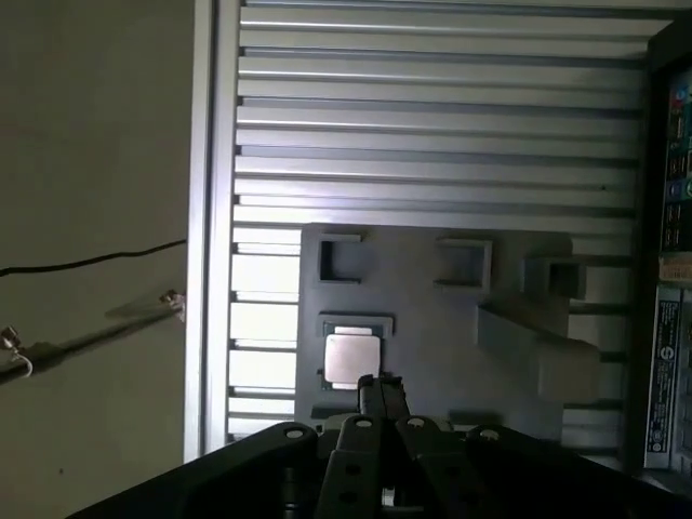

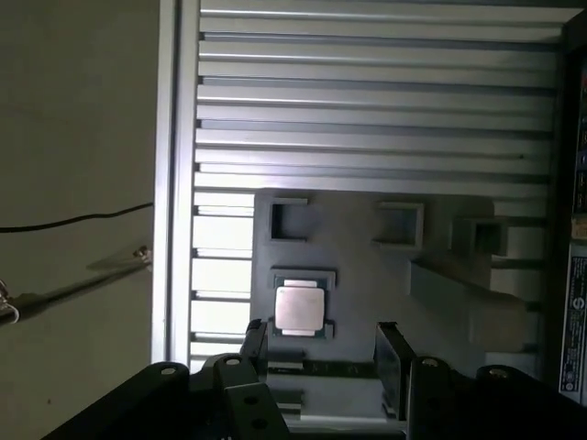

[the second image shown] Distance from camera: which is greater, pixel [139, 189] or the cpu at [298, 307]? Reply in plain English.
Of pixel [139, 189] and the cpu at [298, 307], the one sitting further away is pixel [139, 189].
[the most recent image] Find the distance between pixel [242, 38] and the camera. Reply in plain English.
The estimated depth of pixel [242, 38] from the camera is 33.0cm.
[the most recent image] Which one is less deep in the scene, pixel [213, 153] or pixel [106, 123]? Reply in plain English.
Measured from the camera, the closer of pixel [213, 153] and pixel [106, 123] is pixel [213, 153].
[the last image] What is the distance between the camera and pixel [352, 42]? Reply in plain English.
The range from the camera to pixel [352, 42] is 32.8cm.
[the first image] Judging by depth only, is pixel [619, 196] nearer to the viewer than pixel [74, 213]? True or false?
true
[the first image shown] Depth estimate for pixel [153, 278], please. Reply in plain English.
Pixel [153, 278] sits 118.3cm from the camera.
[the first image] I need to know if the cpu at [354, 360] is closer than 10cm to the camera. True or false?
false
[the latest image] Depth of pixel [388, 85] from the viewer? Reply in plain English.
By my estimate, pixel [388, 85] is 32.9cm from the camera.
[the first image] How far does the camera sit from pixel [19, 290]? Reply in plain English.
Looking through the camera, pixel [19, 290] is about 118.6cm away.
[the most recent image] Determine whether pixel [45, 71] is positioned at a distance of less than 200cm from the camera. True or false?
true
